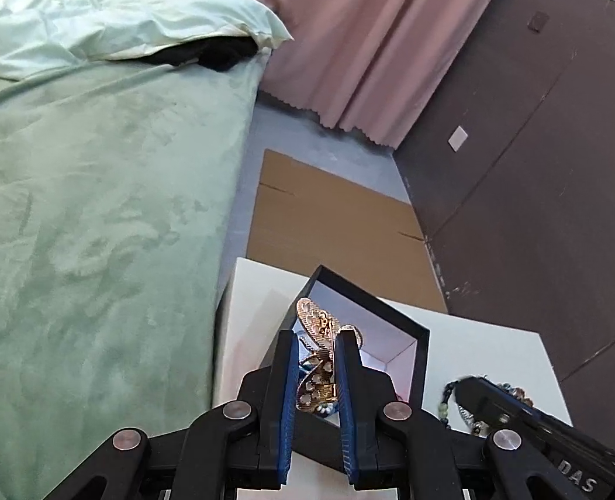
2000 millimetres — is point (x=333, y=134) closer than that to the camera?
yes
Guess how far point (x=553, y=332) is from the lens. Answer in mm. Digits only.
710
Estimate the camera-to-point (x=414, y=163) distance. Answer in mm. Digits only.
1564
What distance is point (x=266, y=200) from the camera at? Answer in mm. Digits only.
1106
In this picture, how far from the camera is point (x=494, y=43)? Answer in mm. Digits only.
1161
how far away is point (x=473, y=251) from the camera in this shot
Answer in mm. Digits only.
1074
